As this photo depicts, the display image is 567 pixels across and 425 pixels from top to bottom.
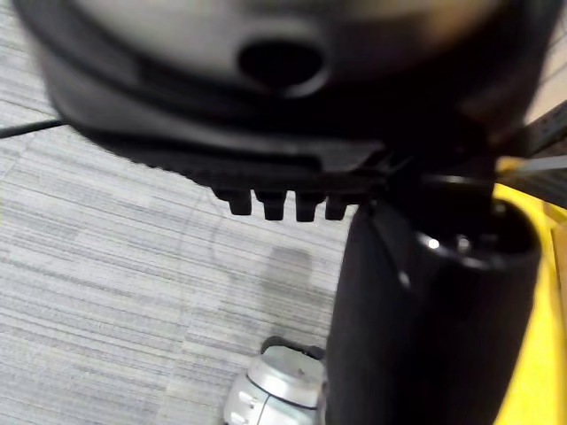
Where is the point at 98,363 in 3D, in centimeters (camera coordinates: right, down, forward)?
(-38.9, 26.7, 52.2)

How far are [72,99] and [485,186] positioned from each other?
79 millimetres

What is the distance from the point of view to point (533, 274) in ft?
0.155

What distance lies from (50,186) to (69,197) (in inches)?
1.86

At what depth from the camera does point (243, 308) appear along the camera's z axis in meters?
0.600

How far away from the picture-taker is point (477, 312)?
1.72 inches

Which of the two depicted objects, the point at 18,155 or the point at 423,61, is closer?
the point at 423,61

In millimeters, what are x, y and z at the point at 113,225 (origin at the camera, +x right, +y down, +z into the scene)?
(-398, -7, 581)

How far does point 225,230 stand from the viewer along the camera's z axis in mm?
630

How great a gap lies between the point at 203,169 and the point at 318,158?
1.11 inches

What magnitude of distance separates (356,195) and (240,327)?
58.6 centimetres

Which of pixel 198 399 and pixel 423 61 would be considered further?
pixel 198 399

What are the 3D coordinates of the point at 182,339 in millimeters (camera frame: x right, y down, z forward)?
(-240, 236, 562)

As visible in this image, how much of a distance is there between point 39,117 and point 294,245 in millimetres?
652

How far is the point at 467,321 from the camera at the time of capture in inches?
1.75

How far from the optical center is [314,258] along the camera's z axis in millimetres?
663

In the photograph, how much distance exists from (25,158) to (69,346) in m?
0.417

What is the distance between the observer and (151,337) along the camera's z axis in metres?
0.550

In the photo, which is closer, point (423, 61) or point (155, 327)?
point (423, 61)

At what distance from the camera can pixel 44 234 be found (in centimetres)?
54.9

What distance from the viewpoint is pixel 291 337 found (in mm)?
609
